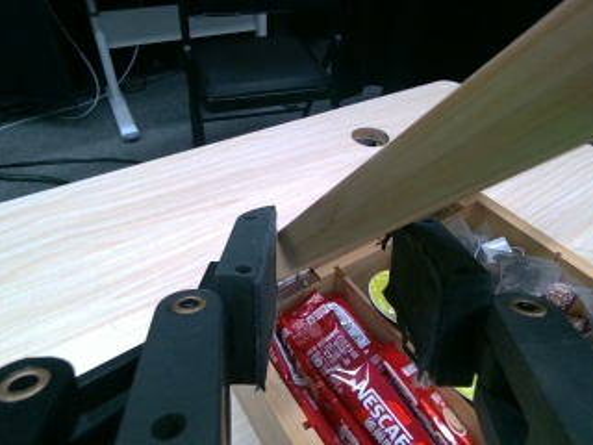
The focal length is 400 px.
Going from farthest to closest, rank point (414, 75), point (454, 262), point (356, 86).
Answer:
1. point (356, 86)
2. point (414, 75)
3. point (454, 262)

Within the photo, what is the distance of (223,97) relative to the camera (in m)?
1.106

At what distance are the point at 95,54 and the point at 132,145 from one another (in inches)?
21.37

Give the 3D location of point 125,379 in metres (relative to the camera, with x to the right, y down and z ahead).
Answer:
(-0.028, 0.026, 0.066)

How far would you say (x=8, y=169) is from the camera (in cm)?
149.5

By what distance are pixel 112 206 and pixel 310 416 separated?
30.5 cm

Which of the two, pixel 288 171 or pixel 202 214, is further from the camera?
pixel 288 171

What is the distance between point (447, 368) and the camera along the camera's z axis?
0.077 m

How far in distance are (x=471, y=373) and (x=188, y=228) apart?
1.105 feet

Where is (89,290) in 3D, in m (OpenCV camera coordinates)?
(-0.168, 0.055, 0.326)

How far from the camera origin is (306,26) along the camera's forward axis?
2.137 m

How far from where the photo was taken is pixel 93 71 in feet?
6.046

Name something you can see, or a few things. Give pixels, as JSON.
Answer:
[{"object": "lid", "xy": [503, 119]}]

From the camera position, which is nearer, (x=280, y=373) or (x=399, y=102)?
(x=280, y=373)

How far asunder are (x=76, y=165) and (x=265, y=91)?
0.869 m

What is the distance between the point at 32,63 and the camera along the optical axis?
1493 mm

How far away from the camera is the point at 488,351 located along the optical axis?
0.072 metres

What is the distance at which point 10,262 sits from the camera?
1.129ft
